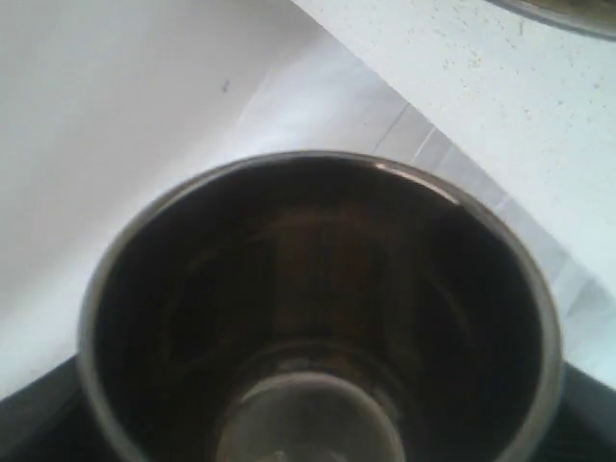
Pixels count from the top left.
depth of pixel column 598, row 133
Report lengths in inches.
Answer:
13.4 inches.
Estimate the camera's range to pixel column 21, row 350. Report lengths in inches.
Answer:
19.0 inches.
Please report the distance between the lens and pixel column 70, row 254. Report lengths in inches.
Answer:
18.9 inches.
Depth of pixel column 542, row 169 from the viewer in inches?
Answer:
18.1 inches.
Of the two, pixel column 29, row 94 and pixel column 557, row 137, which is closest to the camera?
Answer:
Pixel column 557, row 137.
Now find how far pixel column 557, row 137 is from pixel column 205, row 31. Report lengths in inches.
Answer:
13.5 inches.
